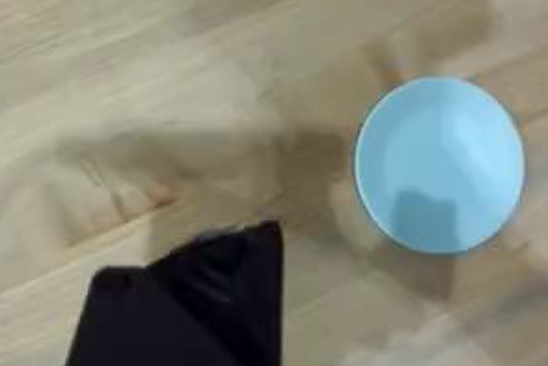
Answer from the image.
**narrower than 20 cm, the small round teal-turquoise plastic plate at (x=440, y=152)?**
Yes.

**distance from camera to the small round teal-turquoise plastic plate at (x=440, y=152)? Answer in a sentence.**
Along the camera's viewing axis, the small round teal-turquoise plastic plate at (x=440, y=152) is 44.3 cm out.

